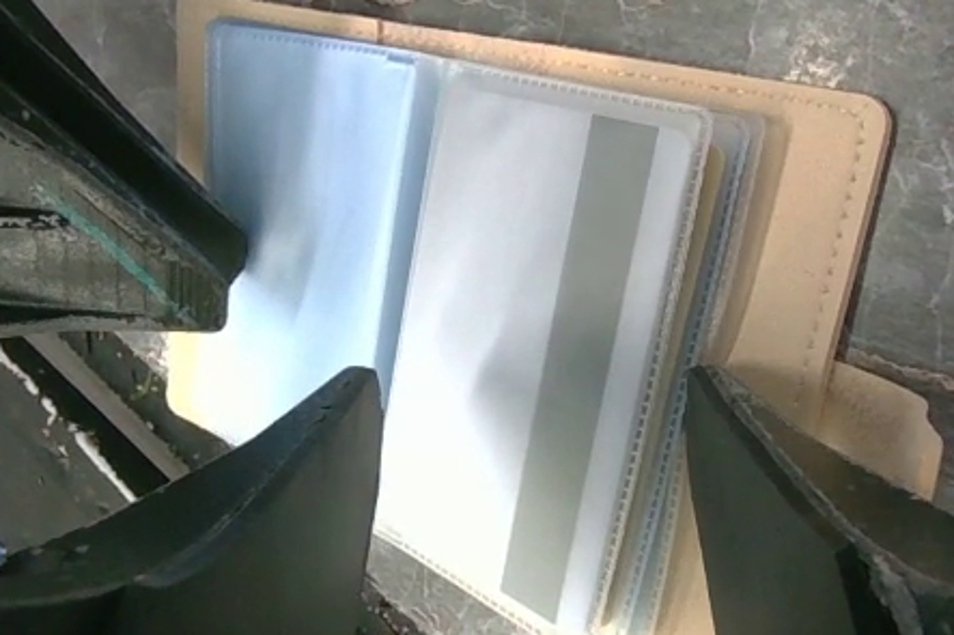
1. In the left-right direction, how far is the tan cover at (838,403) from the fingers? Say it as you would aloud.
right: five centimetres
2. Distance of the tan cover at (838,403) from the lens? Say it as you would aloud.
fifteen centimetres
